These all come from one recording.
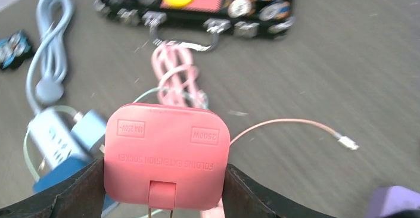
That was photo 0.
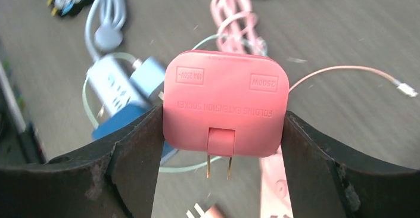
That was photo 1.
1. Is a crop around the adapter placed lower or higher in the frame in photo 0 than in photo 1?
lower
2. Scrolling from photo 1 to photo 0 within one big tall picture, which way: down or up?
up
